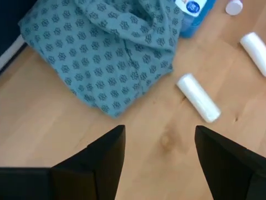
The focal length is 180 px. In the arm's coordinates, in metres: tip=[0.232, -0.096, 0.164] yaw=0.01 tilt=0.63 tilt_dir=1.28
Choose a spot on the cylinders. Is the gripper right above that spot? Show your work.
Cylinders: pixel (199, 98)
Going straight down, the gripper lands at: (126, 142)
Offset right in the picture ≈ 0.106 m
Offset up in the picture ≈ 0.064 m
Picture right, in the arm's axes = (cos(yaw), sin(yaw)) = (cos(0.01), sin(0.01)) = (1.000, 0.010)
Picture up, in the arm's axes = (-sin(yaw), cos(yaw)) = (-0.010, 1.000)
Move = offset right × picture right + offset up × picture up = 0.106 × (1.000, 0.010) + 0.064 × (-0.010, 1.000) = (0.105, 0.065) m
Target = tip + move = (0.232, -0.096) + (0.105, 0.065) = (0.337, -0.031) m
Length of the move = √(0.105² + 0.065²) = 0.123 m
Lined up (within 0.02 m)? 0.123 ≥ 0.02, so no
